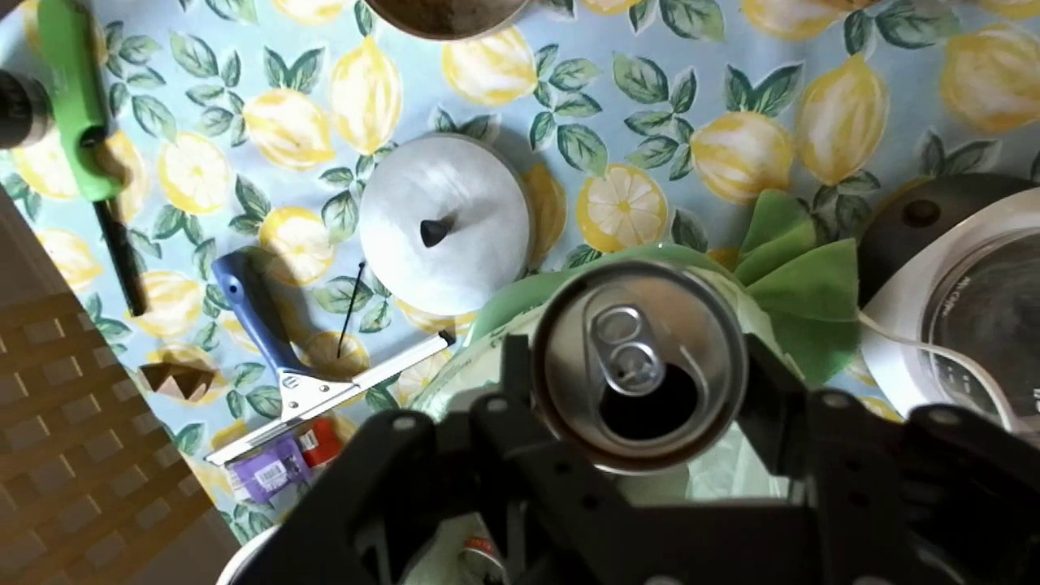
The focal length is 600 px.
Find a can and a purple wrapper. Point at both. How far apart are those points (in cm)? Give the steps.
Can: pixel (637, 344), depth ≈ 14.4 cm
Purple wrapper: pixel (276, 470), depth ≈ 57.1 cm
Offset across the image ≈ 30.6 cm
Depth offset = 57.1 - 14.4 = 42.7 cm
Distance = √(offset across the image² + depth offset²) = √(30.6² + 42.7²) = 52.5 cm
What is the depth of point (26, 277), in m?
0.73
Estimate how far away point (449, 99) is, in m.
0.50
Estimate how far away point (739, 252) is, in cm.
48.6
